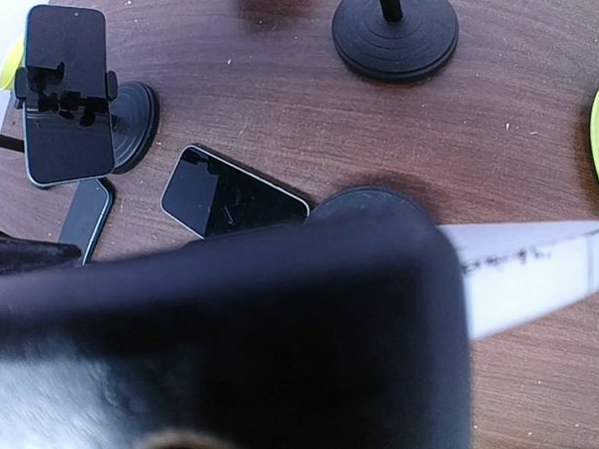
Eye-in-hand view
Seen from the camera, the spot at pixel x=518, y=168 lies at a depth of 22.3 centimetres.
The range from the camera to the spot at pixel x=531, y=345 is 21.1 centimetres.
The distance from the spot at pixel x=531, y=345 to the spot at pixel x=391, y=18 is 28.6 centimetres.
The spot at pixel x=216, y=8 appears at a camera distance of 32.5 centimetres.
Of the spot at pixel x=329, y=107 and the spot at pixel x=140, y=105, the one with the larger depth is the spot at pixel x=140, y=105.
